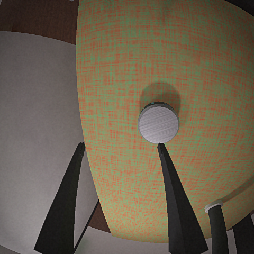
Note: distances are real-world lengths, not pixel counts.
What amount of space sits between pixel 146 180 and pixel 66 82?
665 mm

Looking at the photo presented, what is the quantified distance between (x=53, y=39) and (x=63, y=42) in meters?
0.086

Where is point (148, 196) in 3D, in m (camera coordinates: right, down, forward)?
(0.080, 0.252, 0.360)

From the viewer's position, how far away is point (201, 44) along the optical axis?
0.160 meters

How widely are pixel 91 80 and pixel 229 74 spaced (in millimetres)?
322

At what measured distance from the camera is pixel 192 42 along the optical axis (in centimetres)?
16.3

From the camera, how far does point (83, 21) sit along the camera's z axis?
181 mm

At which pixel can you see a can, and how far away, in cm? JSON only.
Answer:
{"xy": [158, 123], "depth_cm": 21.4}

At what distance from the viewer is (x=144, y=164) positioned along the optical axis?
0.303 metres

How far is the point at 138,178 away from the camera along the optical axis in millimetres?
329

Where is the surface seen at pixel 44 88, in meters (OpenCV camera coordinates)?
(-0.401, -0.188, 0.436)

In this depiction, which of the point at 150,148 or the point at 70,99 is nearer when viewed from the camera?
the point at 150,148

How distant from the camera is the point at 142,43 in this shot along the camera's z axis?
18.9 cm

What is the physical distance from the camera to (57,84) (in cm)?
52.6

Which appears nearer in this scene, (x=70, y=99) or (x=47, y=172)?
(x=47, y=172)

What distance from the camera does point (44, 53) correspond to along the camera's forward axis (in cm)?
37.2

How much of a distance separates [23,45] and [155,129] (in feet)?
1.942

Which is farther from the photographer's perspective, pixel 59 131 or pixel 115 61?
pixel 59 131
